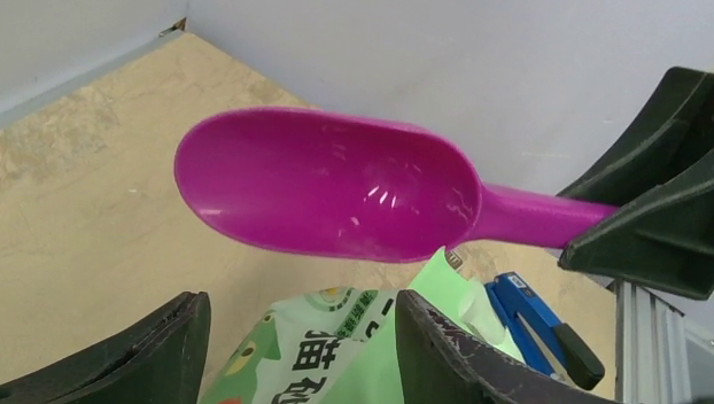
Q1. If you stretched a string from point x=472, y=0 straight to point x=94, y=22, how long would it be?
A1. 44.2 centimeters

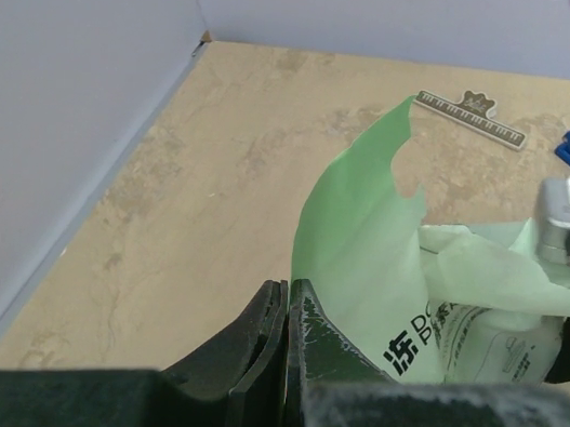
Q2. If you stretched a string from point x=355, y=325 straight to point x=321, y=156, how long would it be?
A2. 43.0 centimeters

